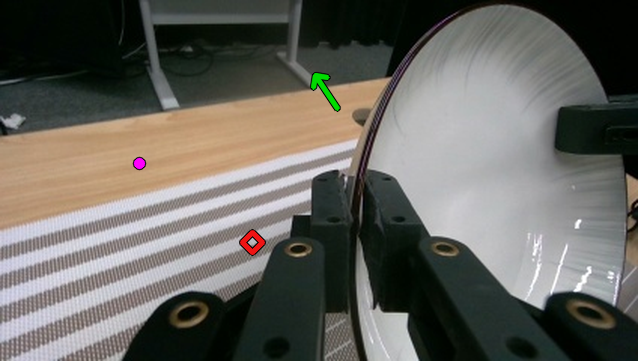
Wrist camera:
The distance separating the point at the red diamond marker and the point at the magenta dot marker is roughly 5 in.
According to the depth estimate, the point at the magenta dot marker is 11 in from the camera.
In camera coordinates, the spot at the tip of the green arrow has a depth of 76 in.
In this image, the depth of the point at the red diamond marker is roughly 10 in.
